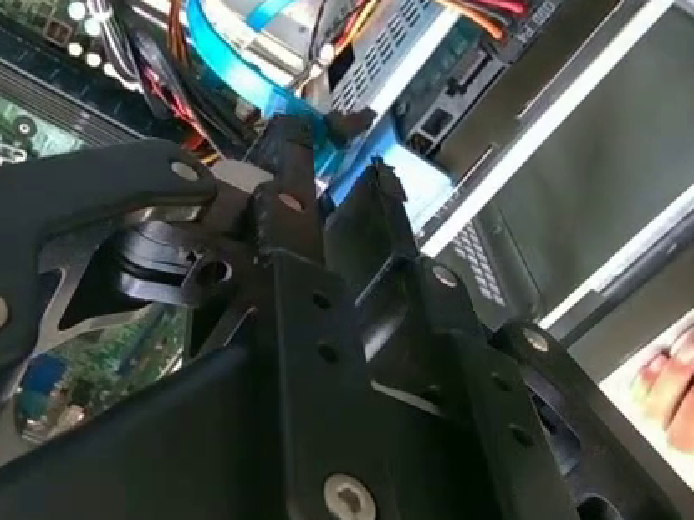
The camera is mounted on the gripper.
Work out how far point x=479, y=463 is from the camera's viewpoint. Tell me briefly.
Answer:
The depth of point x=479, y=463 is 0.08 m.
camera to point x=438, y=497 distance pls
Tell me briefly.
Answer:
The depth of point x=438, y=497 is 0.08 m.
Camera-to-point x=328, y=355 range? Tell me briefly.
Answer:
Point x=328, y=355 has a depth from the camera of 0.08 m.
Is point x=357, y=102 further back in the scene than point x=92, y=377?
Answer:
No
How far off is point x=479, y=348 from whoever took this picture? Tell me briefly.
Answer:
From the lens, point x=479, y=348 is about 0.10 m away.
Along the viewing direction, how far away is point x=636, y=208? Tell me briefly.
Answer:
From the lens, point x=636, y=208 is about 0.23 m away.
